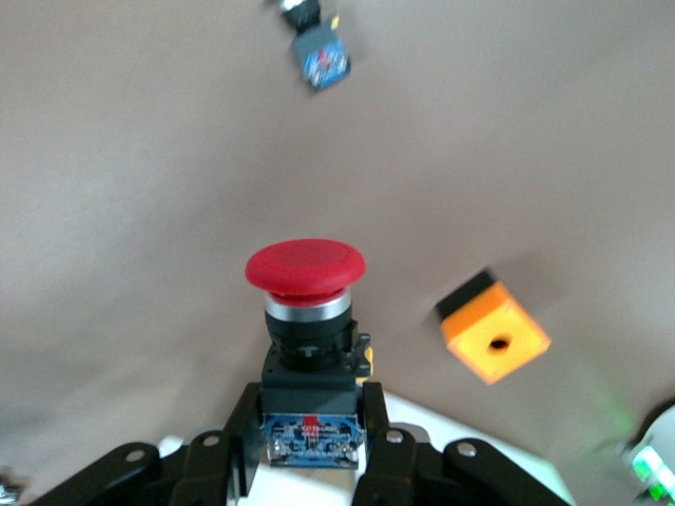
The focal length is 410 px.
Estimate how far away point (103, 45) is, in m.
0.324
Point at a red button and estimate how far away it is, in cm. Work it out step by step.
Position in the image: (303, 271)
Opposite edges: (246, 271), (364, 271)
Span in the image = 364 − 246 = 118 px
Real span ≈ 4.0 cm
Depth = focal length × real span / span in the image = 410 × 4.0 / 118 = 13.9 cm
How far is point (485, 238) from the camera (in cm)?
41.7
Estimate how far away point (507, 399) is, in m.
0.534
